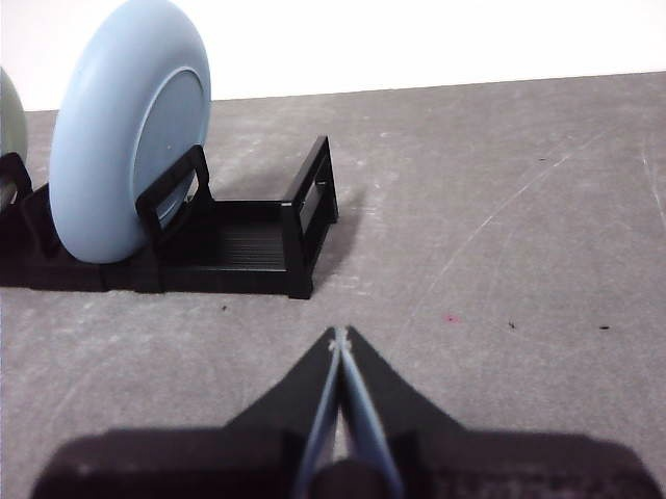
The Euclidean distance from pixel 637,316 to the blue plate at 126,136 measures 32.8 centimeters.
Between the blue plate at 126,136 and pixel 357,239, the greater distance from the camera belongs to pixel 357,239.
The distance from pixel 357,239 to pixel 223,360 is 15.3 centimeters.
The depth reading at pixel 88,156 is 27.1 centimeters.
